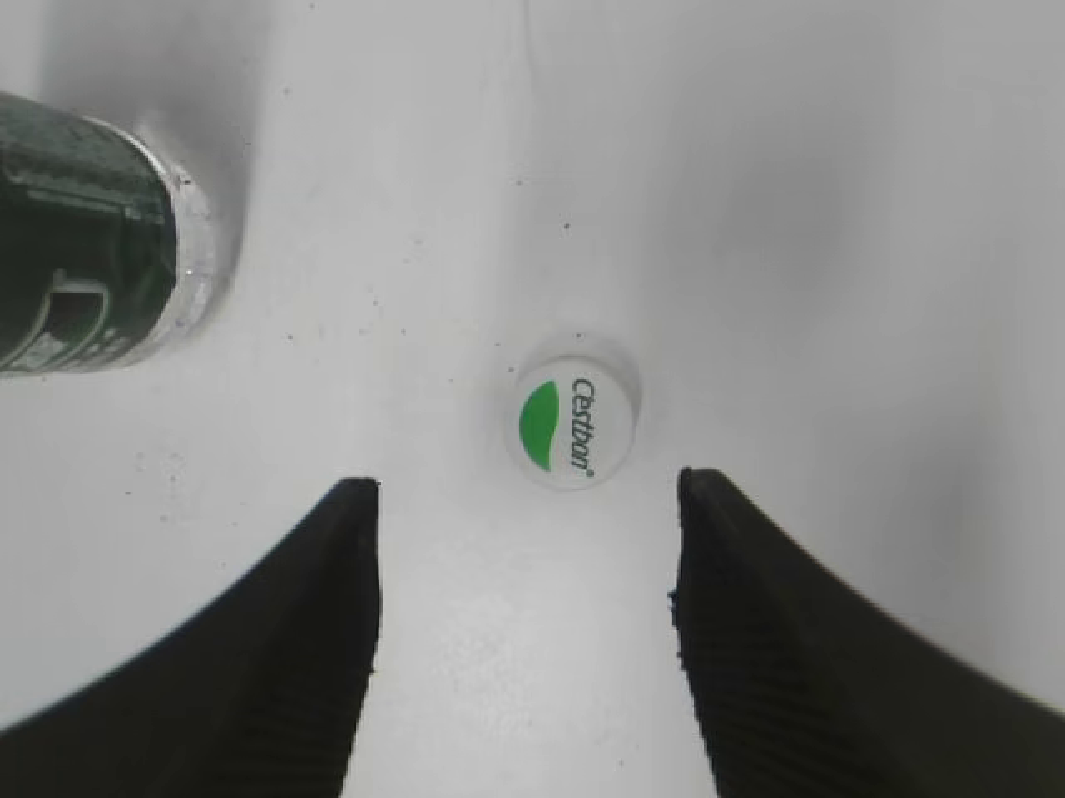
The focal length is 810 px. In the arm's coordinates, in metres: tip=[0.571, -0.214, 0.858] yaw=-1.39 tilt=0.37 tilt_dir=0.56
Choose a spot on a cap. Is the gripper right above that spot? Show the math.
Cap: at (574, 424)
Where the gripper would land: (565, 456)
Gap right in the image ~ 0.002 m
Gap up in the image ~ 0.008 m
Image right, in the arm's axes = (cos(yaw), sin(yaw)) = (cos(-1.39), sin(-1.39)) = (0.180, -0.984)
Image up, in the arm's axes = (-sin(yaw), cos(yaw)) = (0.984, 0.180)
Move = gap right * image right + gap up * image up = 0.002 * (0.180, -0.984) + 0.008 * (0.984, 0.180) = (0.008, -0.001) m
New position = tip + move = (0.571, -0.214) + (0.008, -0.001) = (0.579, -0.215) m
Length of the move = sqrt(0.008**2 + (-0.001)**2) = 0.008 m
Lined up (within 0.02 m)? 0.008 < 0.02, so yes
